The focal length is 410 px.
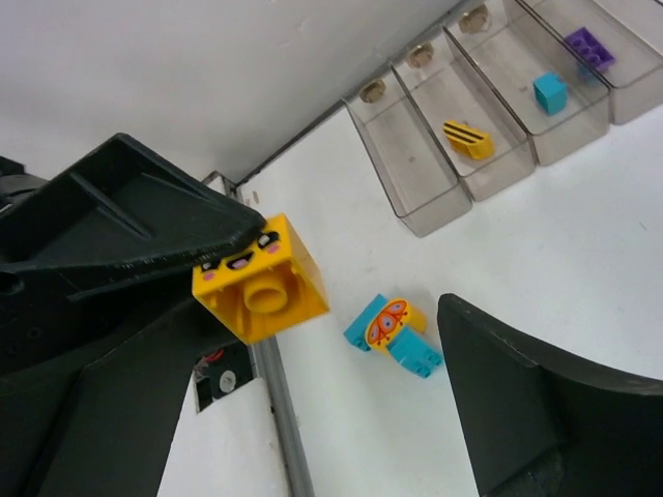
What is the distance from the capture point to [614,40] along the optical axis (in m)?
0.45

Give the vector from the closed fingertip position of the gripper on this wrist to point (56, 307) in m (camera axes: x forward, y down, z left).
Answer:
(0.012, 0.003, 0.105)

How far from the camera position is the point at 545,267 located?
0.41 meters

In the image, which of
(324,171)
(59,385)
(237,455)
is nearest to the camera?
(59,385)

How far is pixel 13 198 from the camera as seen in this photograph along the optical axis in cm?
19.7

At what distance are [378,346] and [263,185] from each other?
376 millimetres

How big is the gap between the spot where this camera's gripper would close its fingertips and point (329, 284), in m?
0.40

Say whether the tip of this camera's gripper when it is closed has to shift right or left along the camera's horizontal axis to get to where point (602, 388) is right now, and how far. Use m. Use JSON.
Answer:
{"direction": "right", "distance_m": 0.047}

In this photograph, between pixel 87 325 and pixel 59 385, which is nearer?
pixel 59 385

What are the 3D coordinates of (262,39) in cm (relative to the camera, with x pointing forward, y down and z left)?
(61.5, -32.0, 10.7)

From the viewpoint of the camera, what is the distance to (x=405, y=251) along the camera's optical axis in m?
0.50

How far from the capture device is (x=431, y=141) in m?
0.54

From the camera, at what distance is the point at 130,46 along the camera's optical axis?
0.56 m

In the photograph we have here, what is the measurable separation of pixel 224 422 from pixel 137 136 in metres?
0.47

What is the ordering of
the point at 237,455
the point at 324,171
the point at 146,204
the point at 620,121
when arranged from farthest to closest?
the point at 324,171
the point at 237,455
the point at 620,121
the point at 146,204

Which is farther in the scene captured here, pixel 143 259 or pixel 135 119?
pixel 135 119

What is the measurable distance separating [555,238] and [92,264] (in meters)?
0.42

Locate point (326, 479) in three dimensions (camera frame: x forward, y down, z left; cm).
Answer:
(45.2, 25.4, 0.7)

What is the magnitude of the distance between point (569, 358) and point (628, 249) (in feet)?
1.21

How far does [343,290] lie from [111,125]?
1.485ft

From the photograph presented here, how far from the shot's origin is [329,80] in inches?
28.01

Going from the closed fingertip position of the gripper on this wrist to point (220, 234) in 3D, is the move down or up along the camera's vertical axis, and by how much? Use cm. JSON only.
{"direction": "up", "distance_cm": 2.4}

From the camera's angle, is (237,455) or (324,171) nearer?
(237,455)

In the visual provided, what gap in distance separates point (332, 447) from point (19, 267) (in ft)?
1.35

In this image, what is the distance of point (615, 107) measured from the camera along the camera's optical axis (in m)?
0.39

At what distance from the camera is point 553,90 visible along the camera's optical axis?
1.430 feet

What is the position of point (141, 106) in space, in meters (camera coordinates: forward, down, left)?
(0.631, -0.226, 0.299)
